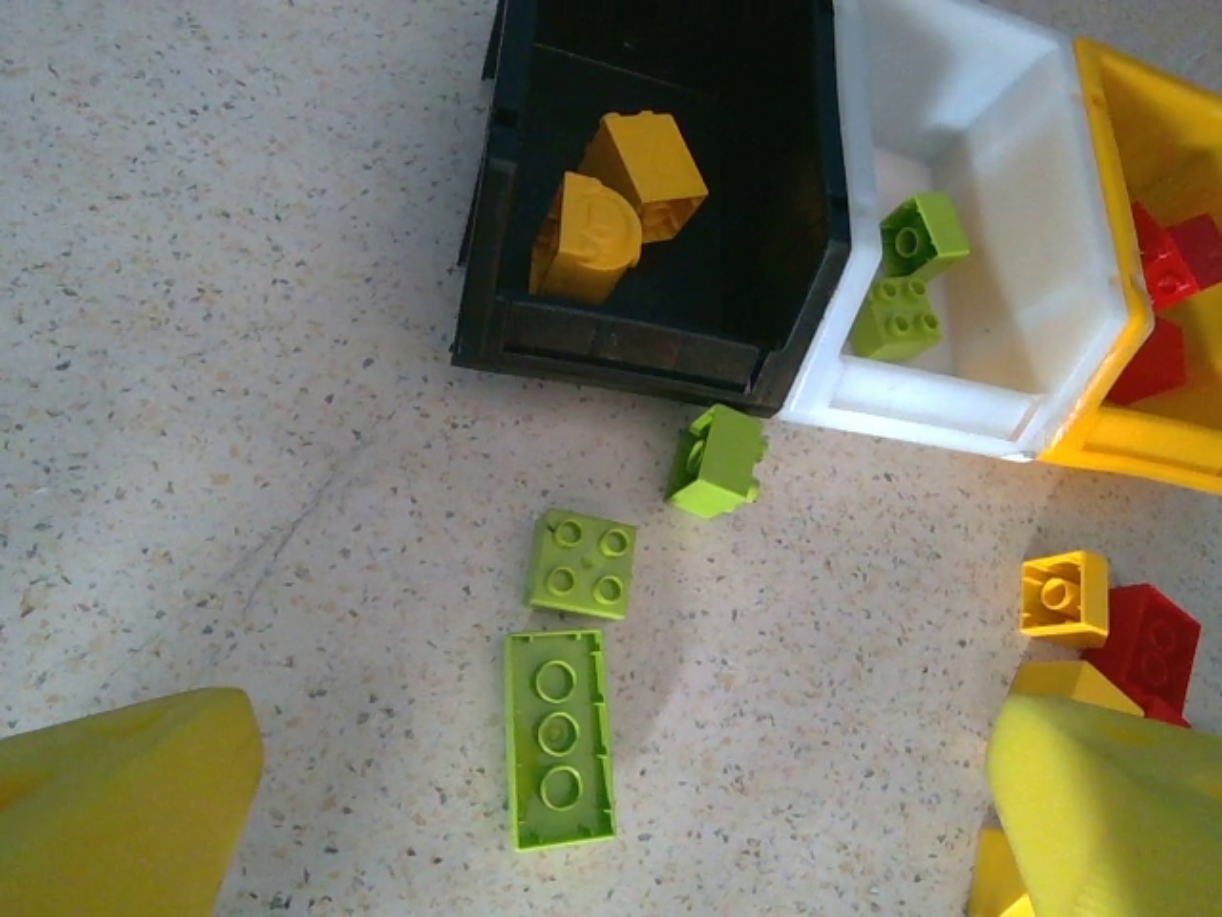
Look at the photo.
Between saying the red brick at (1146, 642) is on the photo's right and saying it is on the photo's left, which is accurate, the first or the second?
The first
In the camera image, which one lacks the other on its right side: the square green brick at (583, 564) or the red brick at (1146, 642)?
The red brick
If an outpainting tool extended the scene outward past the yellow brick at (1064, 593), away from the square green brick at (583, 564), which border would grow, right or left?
Right
